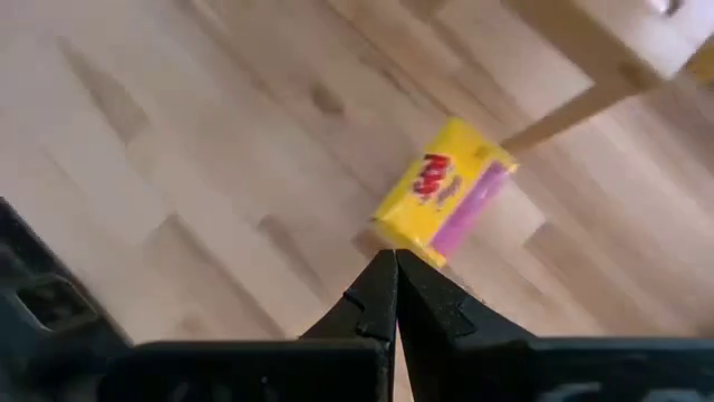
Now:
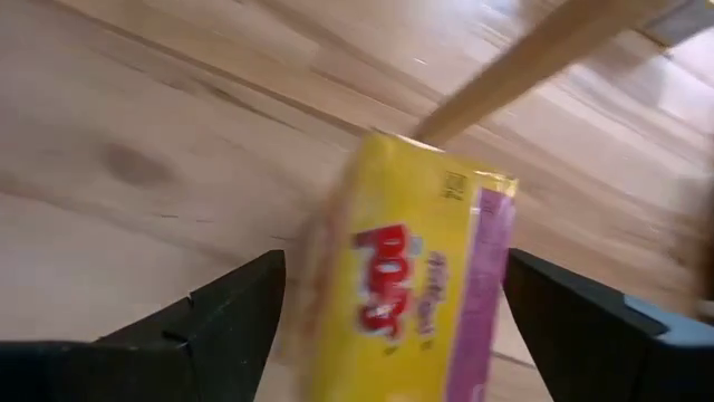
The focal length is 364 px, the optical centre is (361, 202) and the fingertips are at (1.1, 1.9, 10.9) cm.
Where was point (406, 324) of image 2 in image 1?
[432, 197]
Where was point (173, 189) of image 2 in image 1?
[340, 122]
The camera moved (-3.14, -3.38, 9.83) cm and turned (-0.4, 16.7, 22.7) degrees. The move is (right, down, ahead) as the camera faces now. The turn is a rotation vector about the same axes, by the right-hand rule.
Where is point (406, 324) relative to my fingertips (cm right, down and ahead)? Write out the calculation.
In image 1: (432, 197)
Lens distortion: small
Without the rotation = (432, 197) rotated by (0.4, -16.7, -22.7) degrees = (320, 189)
Disparity in y = 189 − 324 = -135 px
Pixels from centre = 189 − 202 = -13 px
Depth = (focal length × move down − pixels from centre × move ahead) / disparity = (364 × (-3.38) − (-13) × 9.83) / (-135) = (-1230.32 − (-127.79)) / (-135) = -1102.53 / (-135) = 8.2 cm
Right of the camera = (x − centre x) × depth / focal length = (406 − 361) × 8.2 / 364 = 1.0 cm
Down from the camera = (y − centre y) × depth / focal length = (324 − 202) × 8.2 / 364 = 2.7 cm
From the fingertips = (right, down, depth) − fingertips = (1.0, 2.7, 8.2) − (1.1, 1.9, 10.9) = (-0.1, 0.8, -2.7) cm
Would closing now pinch that exact spot? maybe
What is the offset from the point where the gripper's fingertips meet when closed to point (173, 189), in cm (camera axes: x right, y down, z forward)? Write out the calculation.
In image 1: (340, 122)
Lens distortion: small
Without the rotation = (340, 122) rotated by (0.4, -16.7, -22.7) degrees = (198, 151)
Disparity in y = 151 − 189 = -38 px
Pixels from centre = 151 − 202 = -51 px
Depth = (focal length × move down − pixels from centre × move ahead) / disparity = (364 × (-3.38) − (-51) × 9.83) / (-38) = (-1230.32 − (-501.33)) / (-38) = -728.99 / (-38) = 19.2 cm
Right of the camera = (x − centre x) × depth / focal length = (173 − 361) × 19.2 / 364 = -9.9 cm
Down from the camera = (y − centre y) × depth / focal length = (189 − 202) × 19.2 / 364 = -0.7 cm
From the fingertips = (right, down, depth) − fingertips = (-9.9, -0.7, 19.2) − (1.1, 1.9, 10.9) = (-11.0, -2.6, 8.3) cm
Would closing now pinch that exact spot? no
